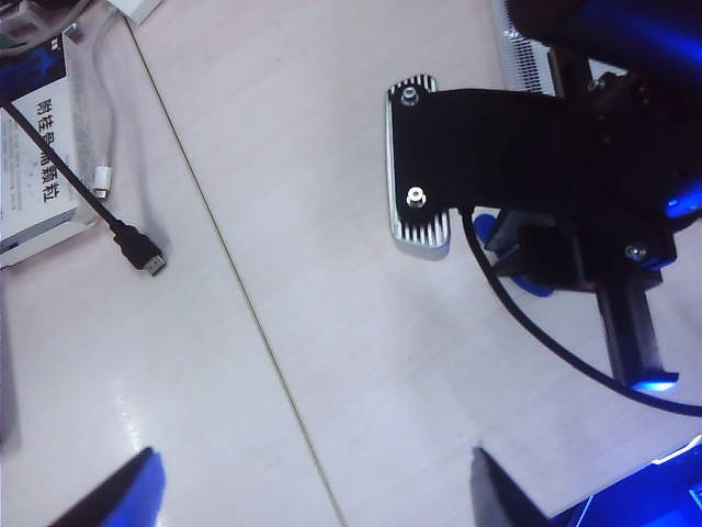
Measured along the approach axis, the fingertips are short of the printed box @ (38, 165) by 0.307 meters.
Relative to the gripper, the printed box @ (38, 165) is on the left.
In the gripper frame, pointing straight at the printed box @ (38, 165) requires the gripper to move down.
